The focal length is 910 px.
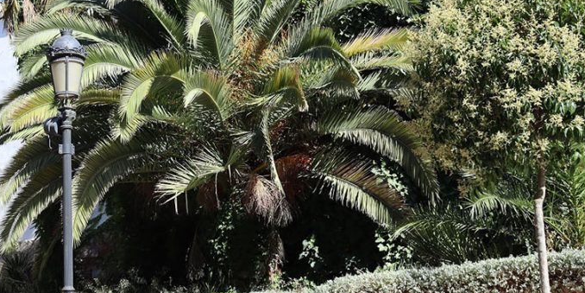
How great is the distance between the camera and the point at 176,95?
12276 millimetres

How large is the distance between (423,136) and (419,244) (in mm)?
2220

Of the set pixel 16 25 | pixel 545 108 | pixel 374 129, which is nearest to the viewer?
pixel 545 108

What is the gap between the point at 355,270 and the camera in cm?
1305

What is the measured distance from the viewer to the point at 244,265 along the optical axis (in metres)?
13.3

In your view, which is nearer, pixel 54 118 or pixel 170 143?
pixel 54 118

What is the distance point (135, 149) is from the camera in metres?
12.6

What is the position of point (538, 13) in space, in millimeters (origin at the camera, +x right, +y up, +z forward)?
(2287, 1245, 8739)

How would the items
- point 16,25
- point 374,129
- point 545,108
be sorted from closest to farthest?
point 545,108
point 374,129
point 16,25

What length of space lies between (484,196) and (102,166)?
5131 mm

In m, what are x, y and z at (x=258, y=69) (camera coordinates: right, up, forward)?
(-0.48, 1.09, 12.90)

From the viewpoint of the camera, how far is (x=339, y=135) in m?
12.6

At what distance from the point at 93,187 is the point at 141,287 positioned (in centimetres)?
274

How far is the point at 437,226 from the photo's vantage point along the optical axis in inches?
436

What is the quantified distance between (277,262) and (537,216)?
5033 mm

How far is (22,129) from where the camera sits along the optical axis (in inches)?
513

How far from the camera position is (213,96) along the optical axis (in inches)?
460

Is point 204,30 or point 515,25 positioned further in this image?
point 204,30

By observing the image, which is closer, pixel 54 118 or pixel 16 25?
pixel 54 118

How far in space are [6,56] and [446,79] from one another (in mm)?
14780

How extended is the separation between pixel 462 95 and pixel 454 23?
2.28 feet

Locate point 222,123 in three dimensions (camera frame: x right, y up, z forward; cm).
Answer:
(-96, 32, 1240)

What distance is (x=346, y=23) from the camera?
1522 cm
